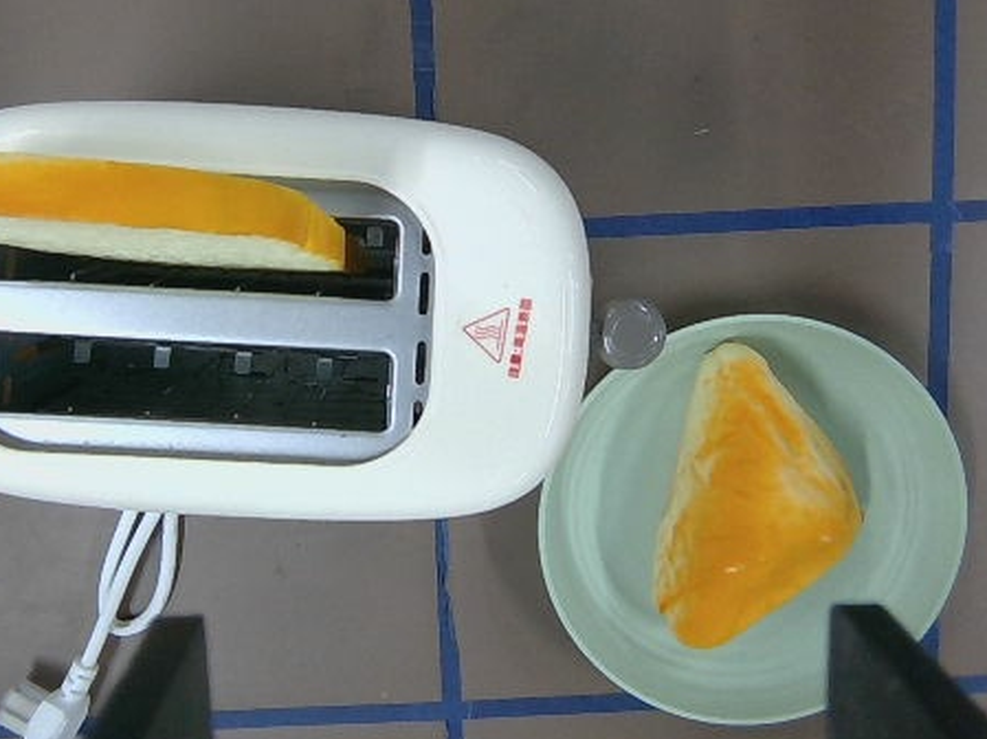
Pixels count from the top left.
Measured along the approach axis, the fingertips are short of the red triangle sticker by 160 millimetres.
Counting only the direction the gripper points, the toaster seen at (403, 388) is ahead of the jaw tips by 163 millimetres.
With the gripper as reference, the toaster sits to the left.
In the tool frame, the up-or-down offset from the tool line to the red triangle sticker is 18 millimetres up.
